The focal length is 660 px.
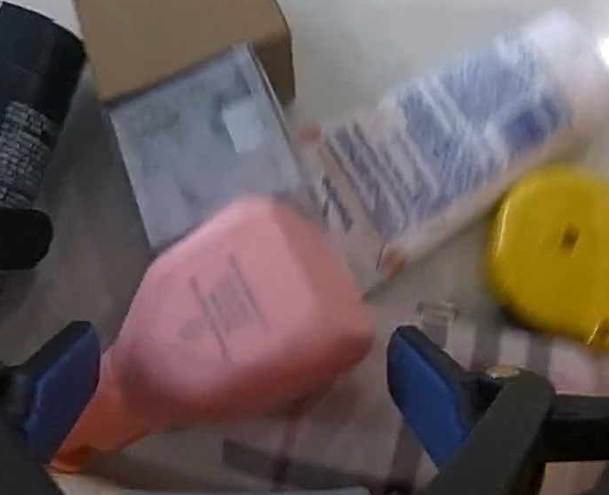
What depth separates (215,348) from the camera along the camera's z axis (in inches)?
5.03

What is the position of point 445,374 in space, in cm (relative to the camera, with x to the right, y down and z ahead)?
(2.3, 2.1, 10.6)

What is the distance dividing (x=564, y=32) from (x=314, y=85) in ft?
0.287

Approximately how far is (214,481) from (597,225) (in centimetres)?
13.5

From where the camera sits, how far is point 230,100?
0.170m

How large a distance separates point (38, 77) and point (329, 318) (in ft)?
0.400

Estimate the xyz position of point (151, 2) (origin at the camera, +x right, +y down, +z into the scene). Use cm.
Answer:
(-4.4, -7.1, 18.0)

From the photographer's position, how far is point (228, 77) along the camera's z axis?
0.565 feet

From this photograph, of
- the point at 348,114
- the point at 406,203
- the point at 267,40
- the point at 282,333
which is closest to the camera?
the point at 282,333

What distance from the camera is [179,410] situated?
13.0 centimetres

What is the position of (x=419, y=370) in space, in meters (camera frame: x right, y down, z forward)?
(0.021, 0.022, 0.115)

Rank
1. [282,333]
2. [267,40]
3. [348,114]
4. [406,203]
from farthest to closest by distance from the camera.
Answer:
1. [348,114]
2. [406,203]
3. [267,40]
4. [282,333]

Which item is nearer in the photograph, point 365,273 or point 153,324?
point 153,324

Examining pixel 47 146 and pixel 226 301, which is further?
pixel 47 146

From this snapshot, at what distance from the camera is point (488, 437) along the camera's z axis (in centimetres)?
7.9

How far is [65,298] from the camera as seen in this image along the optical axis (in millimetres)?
207

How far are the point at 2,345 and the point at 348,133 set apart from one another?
0.134 m

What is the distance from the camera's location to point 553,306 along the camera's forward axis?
0.605ft

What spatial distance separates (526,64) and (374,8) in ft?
0.210

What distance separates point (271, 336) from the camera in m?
0.125

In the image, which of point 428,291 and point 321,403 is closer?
point 321,403

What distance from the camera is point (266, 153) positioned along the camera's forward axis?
6.51 inches

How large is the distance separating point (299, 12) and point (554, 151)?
10.4 cm
